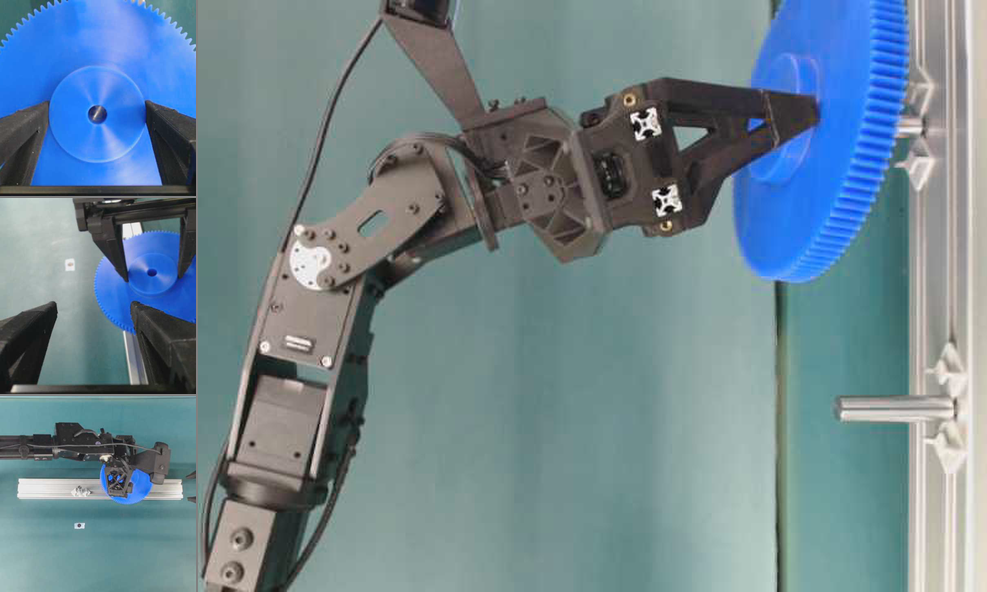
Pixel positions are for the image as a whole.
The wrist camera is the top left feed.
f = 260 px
The distance between the camera and the point at <149, 110> comes out to 6 in.
The point at <171, 139> is at a depth of 4 in.
The image puts the point at <151, 119> at a depth of 6 in.
